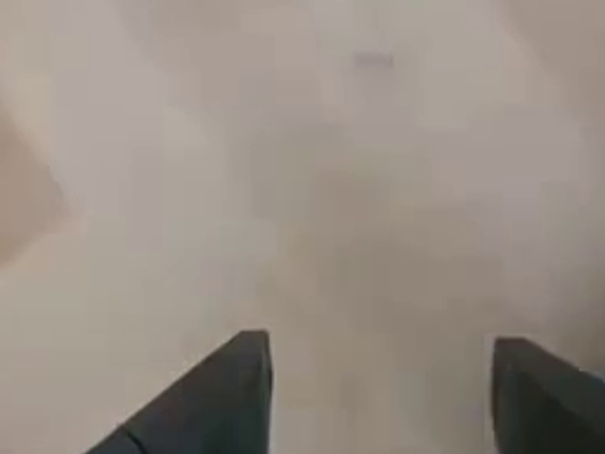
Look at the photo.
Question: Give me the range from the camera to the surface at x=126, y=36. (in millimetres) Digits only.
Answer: 235

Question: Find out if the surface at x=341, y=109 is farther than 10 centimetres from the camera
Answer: Yes

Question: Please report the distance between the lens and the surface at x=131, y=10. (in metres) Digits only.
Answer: 0.235

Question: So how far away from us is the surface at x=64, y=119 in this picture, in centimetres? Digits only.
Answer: 23.8

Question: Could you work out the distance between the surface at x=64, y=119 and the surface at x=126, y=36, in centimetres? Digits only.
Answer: 3.2

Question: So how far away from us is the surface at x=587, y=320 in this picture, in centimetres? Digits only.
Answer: 22.7

